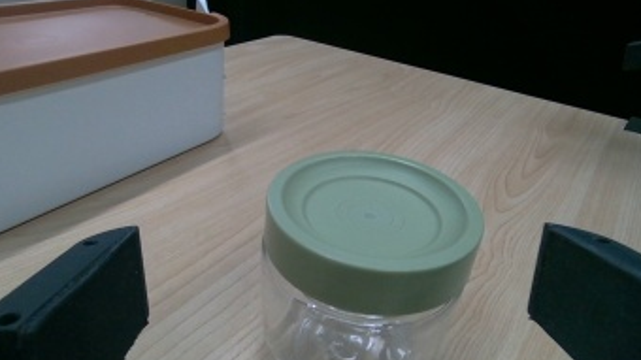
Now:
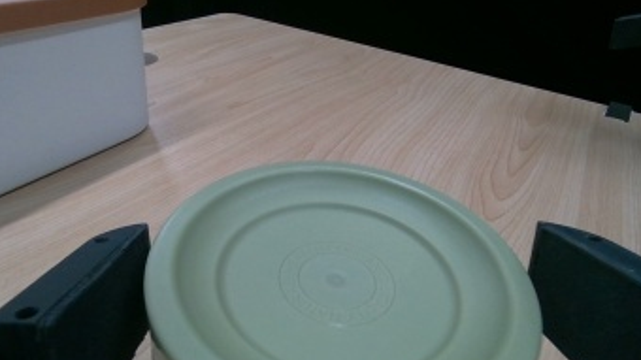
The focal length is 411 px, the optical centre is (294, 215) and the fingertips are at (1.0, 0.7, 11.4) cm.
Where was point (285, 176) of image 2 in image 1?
[340, 159]
